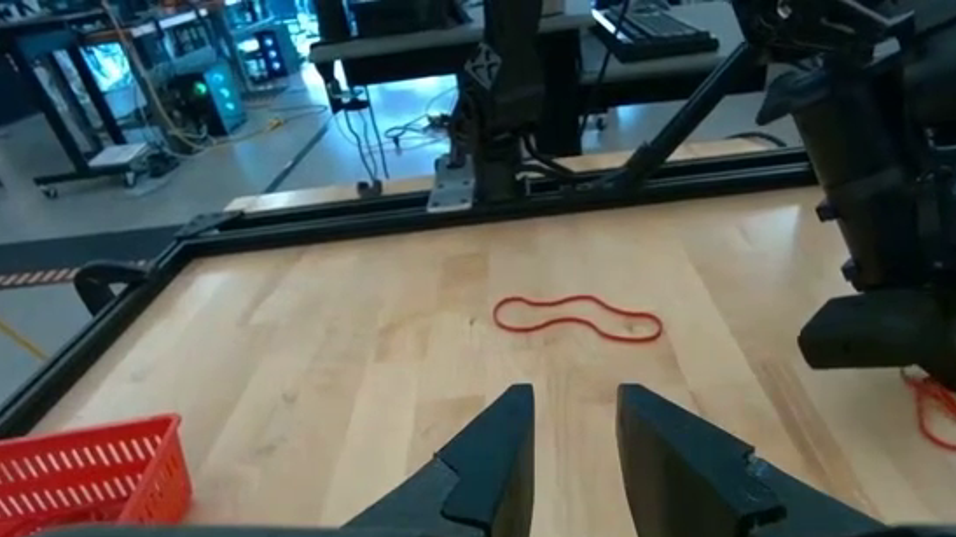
The three-part move needed to put the fingertips on the red basket at 103,473 is 27 cm left, 15 cm down and 19 cm forward.
